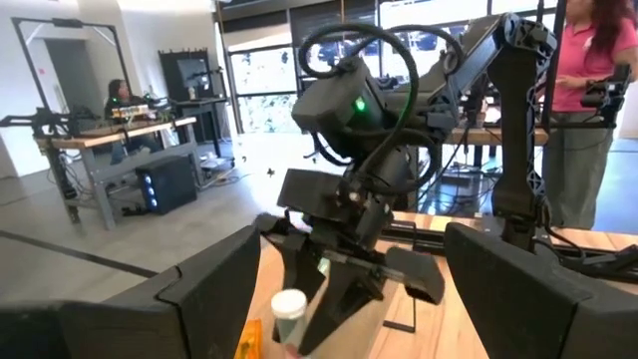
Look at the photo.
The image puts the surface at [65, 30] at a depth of 10.7 ft.
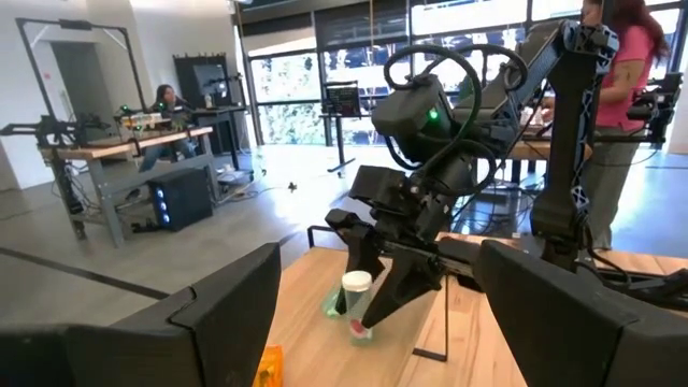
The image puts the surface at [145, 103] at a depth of 12.4 ft.
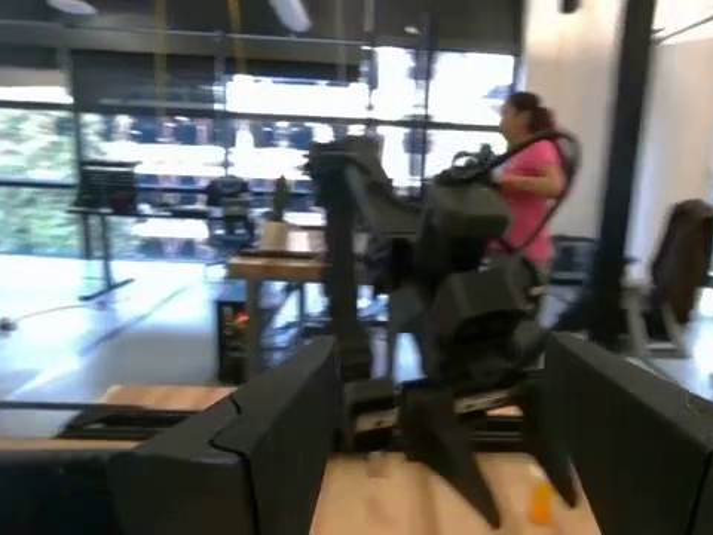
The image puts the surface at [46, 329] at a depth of 11.1 ft.
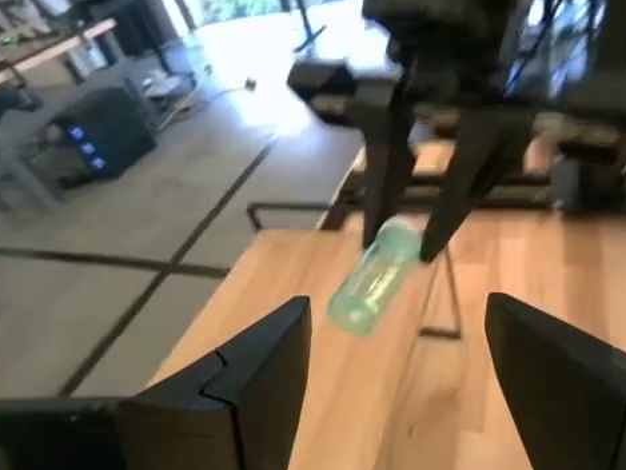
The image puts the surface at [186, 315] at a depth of 6.1 ft.
